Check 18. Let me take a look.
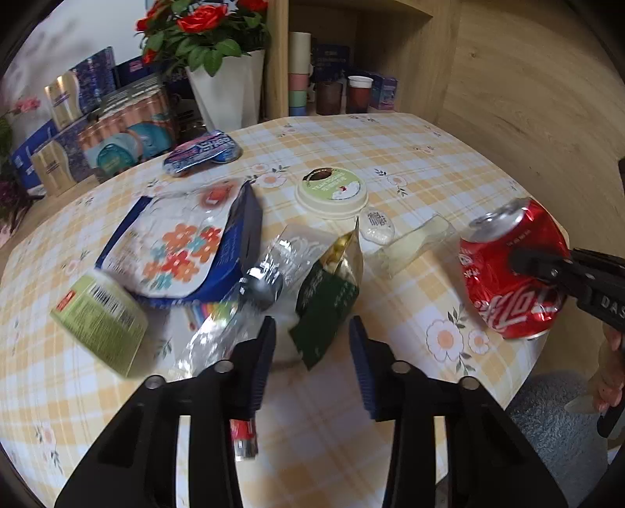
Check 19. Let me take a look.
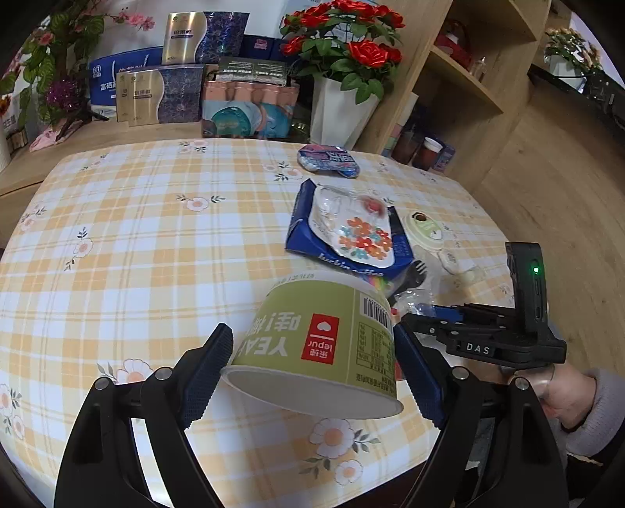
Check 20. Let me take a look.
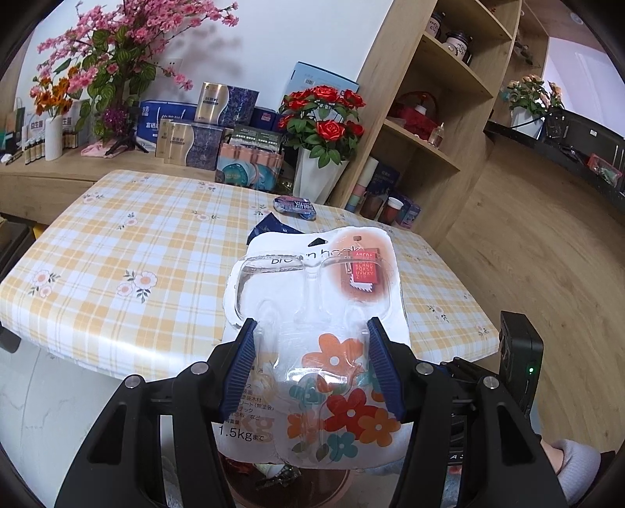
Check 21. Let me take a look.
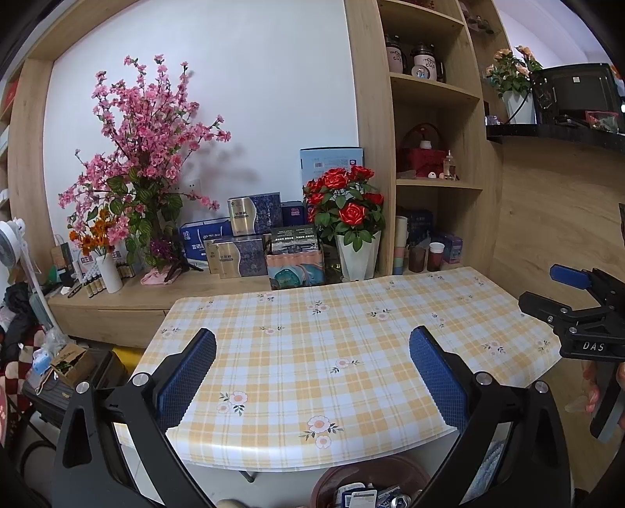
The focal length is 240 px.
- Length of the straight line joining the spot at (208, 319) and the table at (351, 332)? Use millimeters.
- approximately 428 millimeters
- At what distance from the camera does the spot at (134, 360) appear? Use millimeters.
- approximately 892 millimeters
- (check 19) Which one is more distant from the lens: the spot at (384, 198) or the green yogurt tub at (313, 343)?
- the spot at (384, 198)
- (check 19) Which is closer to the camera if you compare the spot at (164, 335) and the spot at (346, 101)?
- the spot at (164, 335)
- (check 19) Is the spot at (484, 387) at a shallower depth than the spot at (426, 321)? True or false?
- true
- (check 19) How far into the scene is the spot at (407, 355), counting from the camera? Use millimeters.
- approximately 93 millimeters
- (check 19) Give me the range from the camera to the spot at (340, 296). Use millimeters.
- approximately 94 millimeters
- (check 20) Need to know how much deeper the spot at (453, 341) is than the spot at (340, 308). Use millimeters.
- approximately 328 millimeters
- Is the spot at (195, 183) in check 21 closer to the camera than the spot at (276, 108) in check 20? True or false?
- false
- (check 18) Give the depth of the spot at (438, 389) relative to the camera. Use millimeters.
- approximately 64 millimeters
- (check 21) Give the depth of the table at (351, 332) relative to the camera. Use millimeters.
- approximately 596 millimeters
